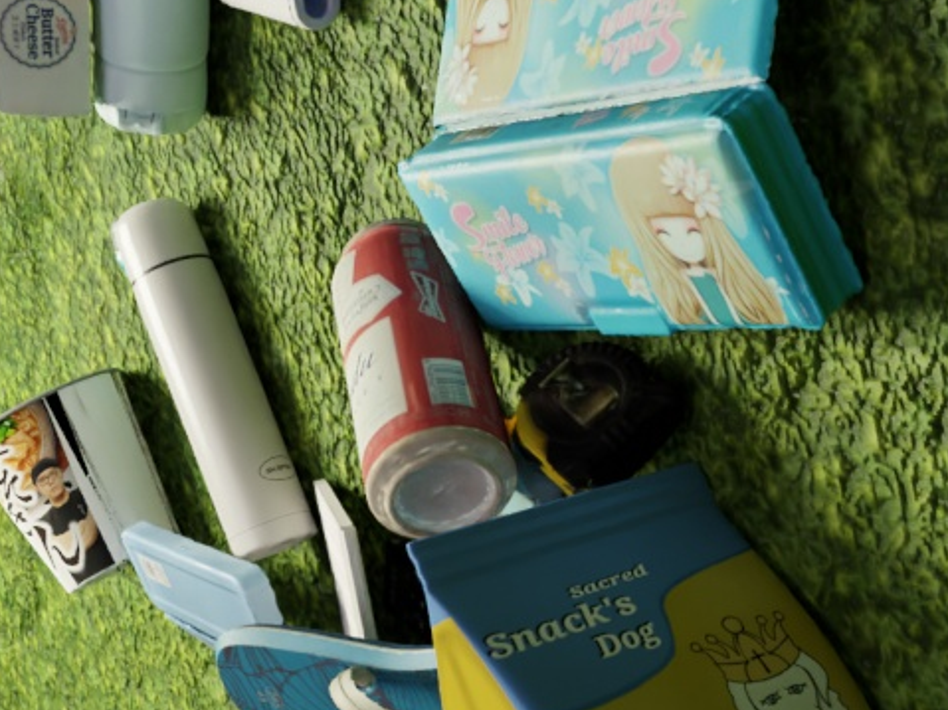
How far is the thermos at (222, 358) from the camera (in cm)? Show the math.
Edge pixels: (144, 201), (279, 552)
Physical size parallel to the image plane: about 22.7 cm
Size in pixels = sqrt((279 - 144)^2 + (552 - 201)^2) = 376 px
Focal length: about 1820 px
Depth = focal length * physical size / size in pixels = 1820 * 22.7 / 376 = 109.9 cm
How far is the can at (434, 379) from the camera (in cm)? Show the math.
Edge pixels: (385, 221), (450, 531)
Physical size parallel to the image plane: about 14.7 cm
Size in pixels = sqrt((450 - 385)^2 + (531 - 221)^2) = 317 px
Depth = focal length * physical size / size in pixels = 1820 * 14.7 / 317 = 84.4 cm
